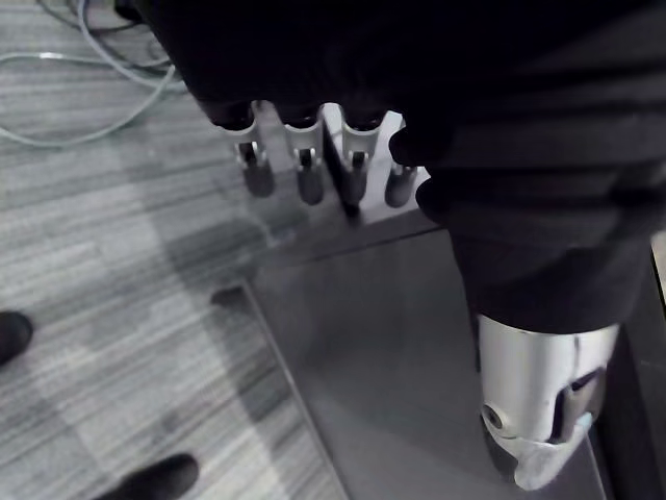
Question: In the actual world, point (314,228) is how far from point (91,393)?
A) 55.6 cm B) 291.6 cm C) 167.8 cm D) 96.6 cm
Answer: A)

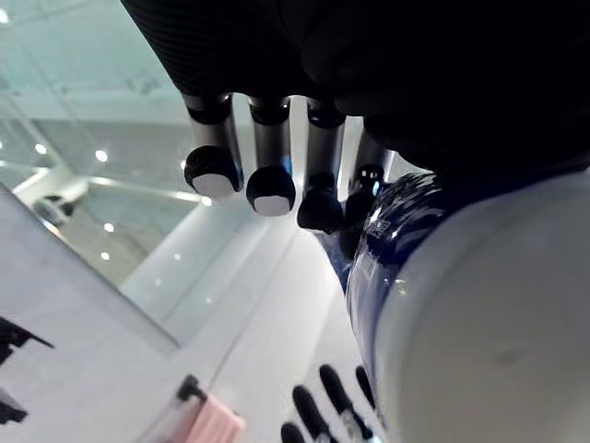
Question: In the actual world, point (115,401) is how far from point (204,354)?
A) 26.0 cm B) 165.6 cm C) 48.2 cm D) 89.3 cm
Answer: A)

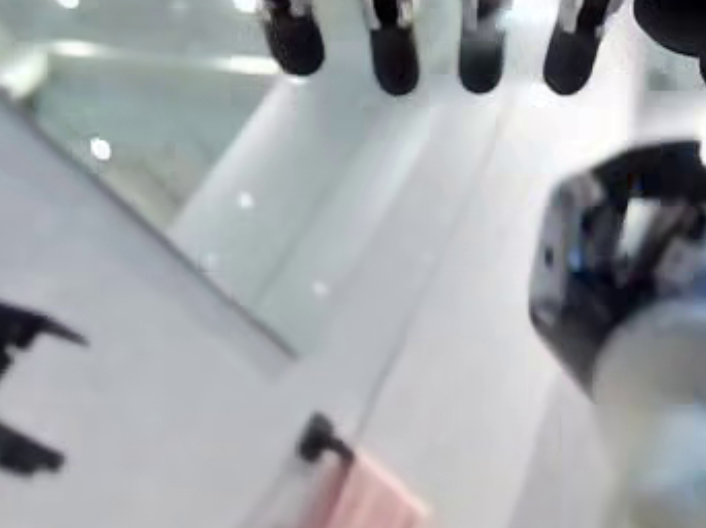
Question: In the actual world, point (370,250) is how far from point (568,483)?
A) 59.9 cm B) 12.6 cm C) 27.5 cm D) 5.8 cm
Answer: A)

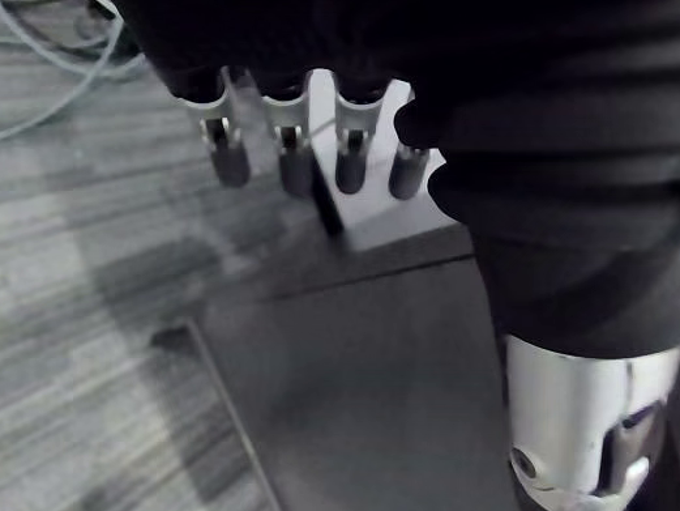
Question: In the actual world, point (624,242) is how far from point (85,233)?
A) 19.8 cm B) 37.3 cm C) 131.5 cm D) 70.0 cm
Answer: D)

